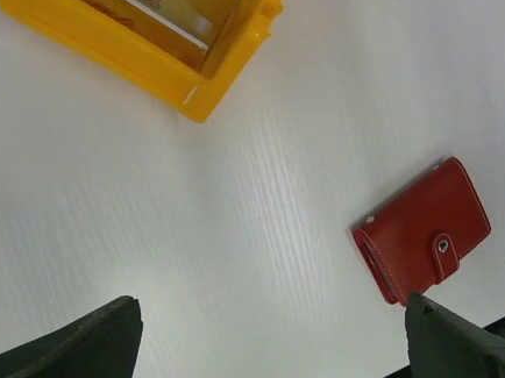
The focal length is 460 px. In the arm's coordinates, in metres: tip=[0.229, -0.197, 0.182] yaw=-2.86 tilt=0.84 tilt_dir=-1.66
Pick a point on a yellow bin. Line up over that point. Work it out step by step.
Yellow bin: at (122, 56)
Going straight down, the gripper lands at: (180, 253)
Error right in the picture ≈ -0.036 m
Error up in the picture ≈ 0.112 m
Picture right, in the arm's axes = (cos(yaw), sin(yaw)) = (cos(-2.86), sin(-2.86)) = (-0.961, -0.278)
Picture up, in the arm's axes = (-sin(yaw), cos(yaw)) = (0.278, -0.961)
Move = error right × picture right + error up × picture up = -0.036 × (-0.961, -0.278) + 0.112 × (0.278, -0.961) = (0.066, -0.098) m
Target = tip + move = (0.229, -0.197) + (0.066, -0.098) = (0.295, -0.295) m
Distance to move = √(0.066² + (-0.098)²) = 0.118 m
Lined up already (within 0.02 m)? 0.118 ≥ 0.02, so no
